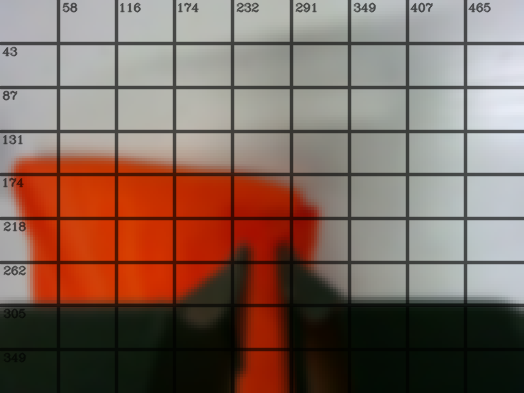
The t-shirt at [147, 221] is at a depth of 21 cm.
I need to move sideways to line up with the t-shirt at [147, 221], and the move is 7 cm to the left.
